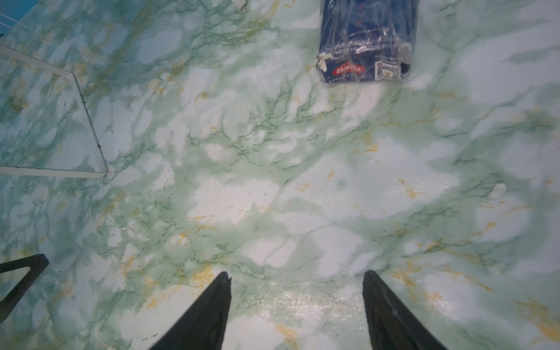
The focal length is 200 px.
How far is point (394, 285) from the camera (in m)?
0.145
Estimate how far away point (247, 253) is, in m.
0.189
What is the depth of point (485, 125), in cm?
13.5
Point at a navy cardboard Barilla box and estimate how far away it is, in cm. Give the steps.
Pixel: (368, 31)
Endpoints: (320, 41), (414, 41)
Span in pixels = 414 - 320 = 94 px
Physical span ~ 6.2 cm
Distance from the camera = focal length * physical span / span in pixels = 200 * 6.2 / 94 = 13.2 cm
